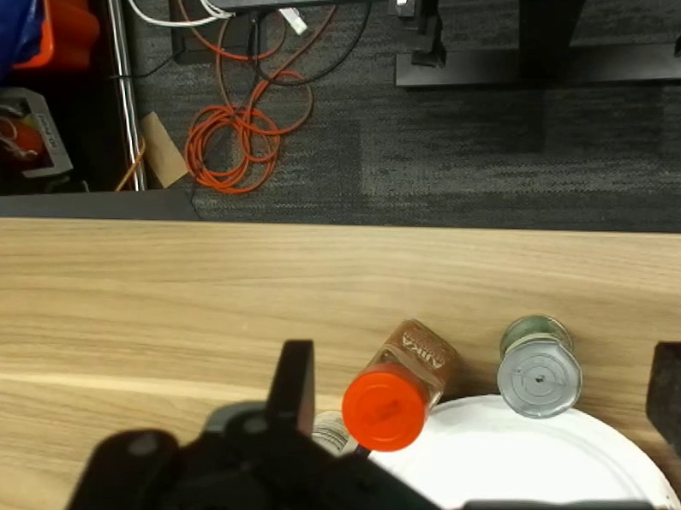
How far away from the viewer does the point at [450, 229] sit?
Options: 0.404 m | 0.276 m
0.404 m
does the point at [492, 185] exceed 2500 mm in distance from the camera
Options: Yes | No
No
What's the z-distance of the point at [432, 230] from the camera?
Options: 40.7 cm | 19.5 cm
40.7 cm
